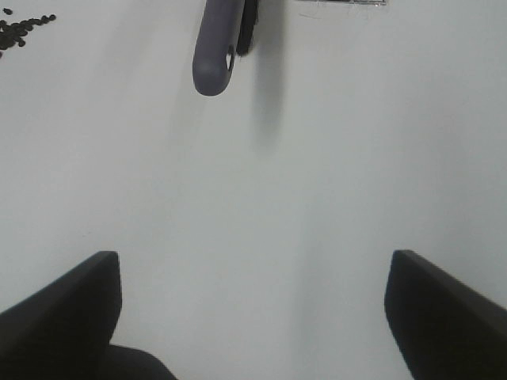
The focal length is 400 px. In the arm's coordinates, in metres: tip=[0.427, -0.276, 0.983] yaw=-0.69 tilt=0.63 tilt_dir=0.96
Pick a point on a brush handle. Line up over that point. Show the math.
Brush handle: pixel (215, 51)
Spot straight below the gripper: (262, 281)
Gap right in the picture ≈ -0.031 m
Gap up in the picture ≈ 0.159 m
Picture right, in the arm's axes = (cos(yaw), sin(yaw)) = (cos(-0.69), sin(-0.69)) = (0.771, -0.637)
Picture up, in the arm's axes = (-sin(yaw), cos(yaw)) = (0.637, 0.771)
Move = gap right × picture right + gap up × picture up = -0.031 × (0.771, -0.637) + 0.159 × (0.637, 0.771) = (0.077, 0.142) m
Goal = tip + move = (0.427, -0.276) + (0.077, 0.142) = (0.504, -0.134) m
Distance to move = √(0.077² + 0.142²) = 0.162 m
Lined up to begin with (within 0.02 m)? 0.162 ≥ 0.02, so no
